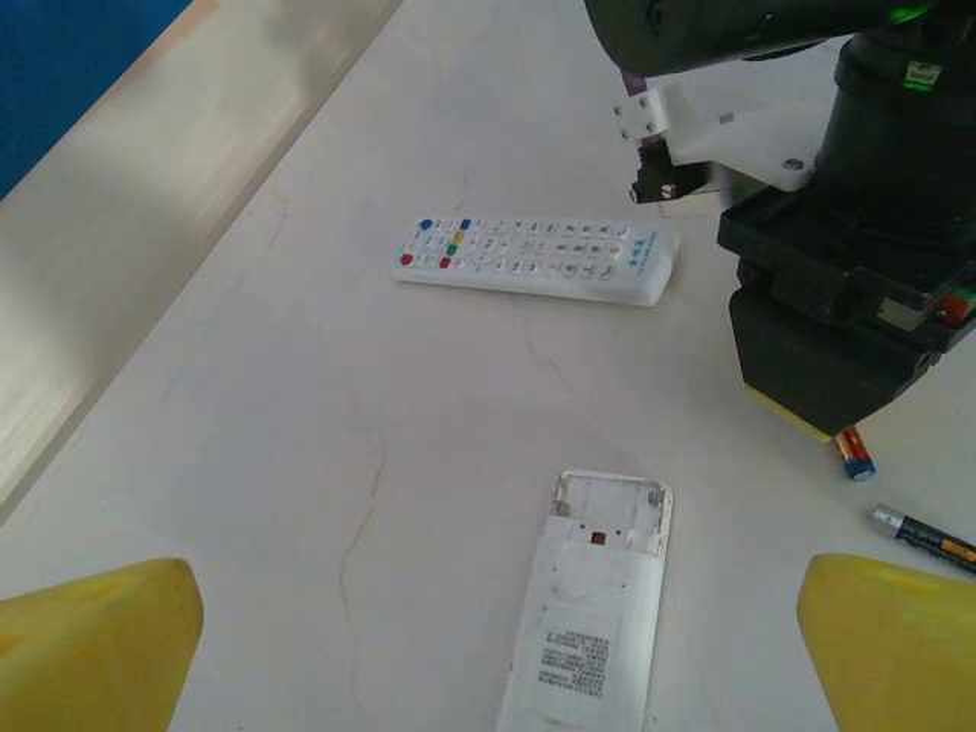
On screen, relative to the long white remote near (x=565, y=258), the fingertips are lower.
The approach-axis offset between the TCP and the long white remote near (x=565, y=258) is 0.260 m.
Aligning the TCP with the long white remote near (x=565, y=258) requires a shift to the right.
